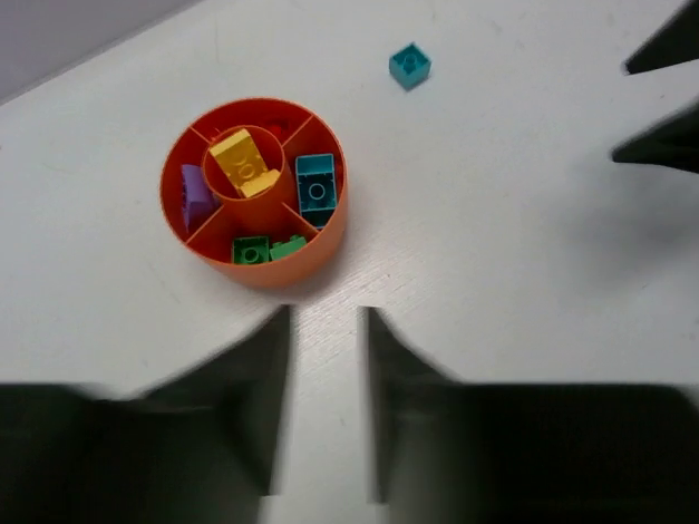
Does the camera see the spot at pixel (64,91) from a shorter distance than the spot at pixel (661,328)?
No
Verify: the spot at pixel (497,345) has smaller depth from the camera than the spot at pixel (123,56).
Yes
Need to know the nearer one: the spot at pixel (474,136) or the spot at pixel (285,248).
The spot at pixel (285,248)
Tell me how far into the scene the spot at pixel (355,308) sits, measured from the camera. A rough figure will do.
About 408 mm
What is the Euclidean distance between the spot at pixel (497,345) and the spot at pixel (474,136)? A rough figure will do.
About 213 mm
